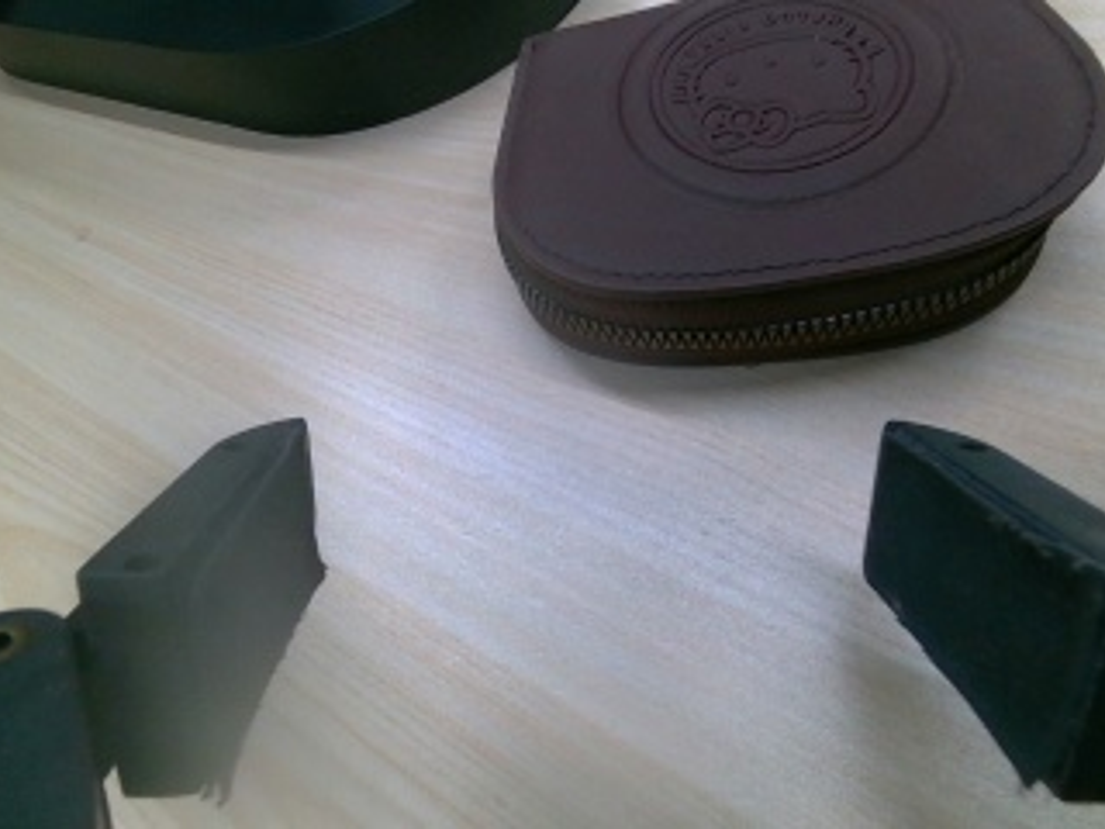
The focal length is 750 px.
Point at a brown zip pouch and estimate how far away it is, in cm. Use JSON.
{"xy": [792, 170], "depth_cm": 13.3}
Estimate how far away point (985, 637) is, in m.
0.076
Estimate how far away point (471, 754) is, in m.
0.127
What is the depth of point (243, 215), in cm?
21.2
